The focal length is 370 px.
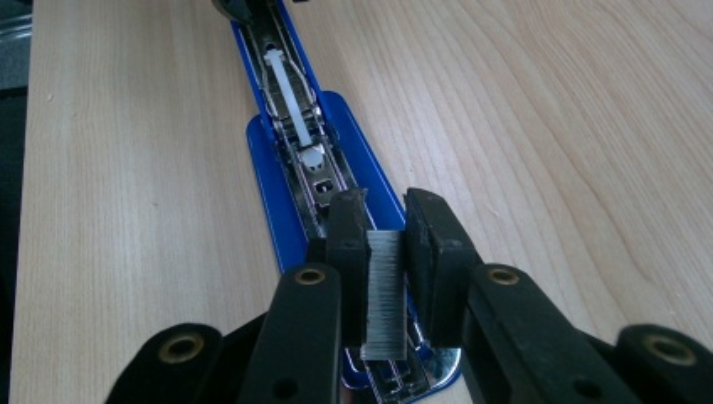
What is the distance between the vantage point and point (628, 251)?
14.8 centimetres

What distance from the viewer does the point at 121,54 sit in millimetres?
198

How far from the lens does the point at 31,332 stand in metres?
0.150

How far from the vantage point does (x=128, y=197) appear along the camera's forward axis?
0.168m

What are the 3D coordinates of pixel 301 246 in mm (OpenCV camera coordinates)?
(-21, 17, 140)

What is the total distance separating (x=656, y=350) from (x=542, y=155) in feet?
0.409

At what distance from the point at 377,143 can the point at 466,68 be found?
0.061 m

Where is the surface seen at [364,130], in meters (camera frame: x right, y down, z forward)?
(0.004, -0.034, 0.173)

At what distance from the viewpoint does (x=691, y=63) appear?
0.578ft

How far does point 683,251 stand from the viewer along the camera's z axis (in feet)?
0.480

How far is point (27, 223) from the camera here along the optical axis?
6.59 inches

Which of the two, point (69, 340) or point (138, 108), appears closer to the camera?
point (69, 340)

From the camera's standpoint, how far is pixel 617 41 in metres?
0.183

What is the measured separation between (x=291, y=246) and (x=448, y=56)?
12.4 cm

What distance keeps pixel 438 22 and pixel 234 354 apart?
7.44 inches

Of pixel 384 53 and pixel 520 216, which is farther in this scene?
pixel 384 53
